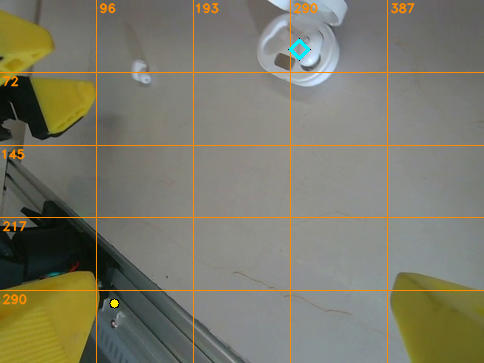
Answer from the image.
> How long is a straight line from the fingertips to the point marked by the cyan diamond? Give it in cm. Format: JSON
{"result_cm": 15.4}
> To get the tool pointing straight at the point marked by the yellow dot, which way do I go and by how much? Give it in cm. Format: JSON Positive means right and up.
{"right_cm": -15.5, "up_cm": -21.8}
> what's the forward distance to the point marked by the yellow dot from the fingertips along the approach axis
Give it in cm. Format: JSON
{"result_cm": 18.1}
